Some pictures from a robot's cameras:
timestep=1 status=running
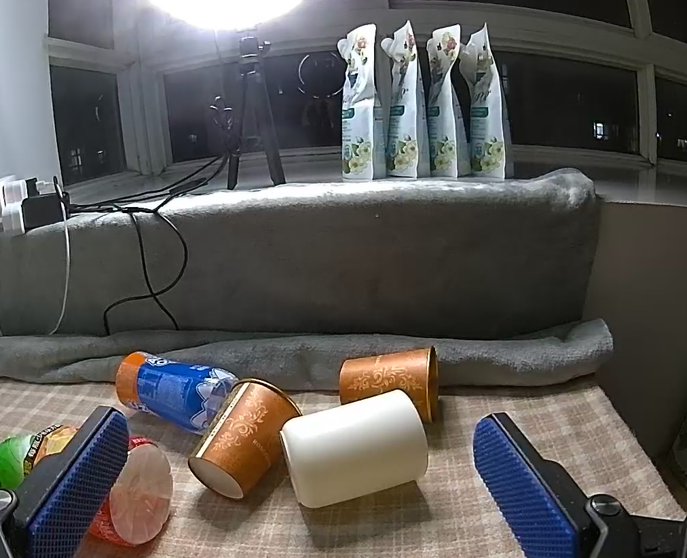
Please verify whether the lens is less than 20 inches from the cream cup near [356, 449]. Yes
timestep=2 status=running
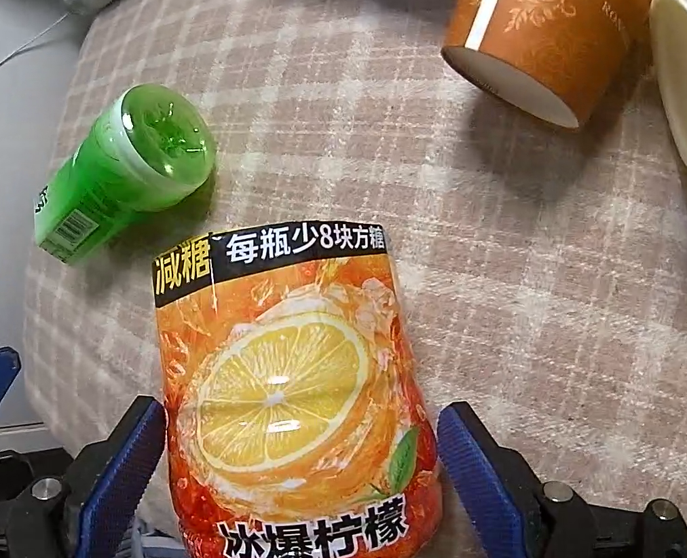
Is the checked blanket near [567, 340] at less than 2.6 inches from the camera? No
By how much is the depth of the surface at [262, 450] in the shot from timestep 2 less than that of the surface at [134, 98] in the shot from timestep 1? 37.0 inches
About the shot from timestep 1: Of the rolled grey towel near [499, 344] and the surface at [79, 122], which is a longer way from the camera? The surface at [79, 122]
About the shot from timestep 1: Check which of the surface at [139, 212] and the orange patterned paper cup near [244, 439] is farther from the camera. The surface at [139, 212]
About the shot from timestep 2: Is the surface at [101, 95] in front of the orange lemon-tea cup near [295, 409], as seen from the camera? No
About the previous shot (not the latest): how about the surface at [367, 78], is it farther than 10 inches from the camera Yes
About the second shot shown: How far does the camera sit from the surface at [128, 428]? 3.5 inches
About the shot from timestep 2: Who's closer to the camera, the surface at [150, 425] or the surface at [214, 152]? The surface at [150, 425]
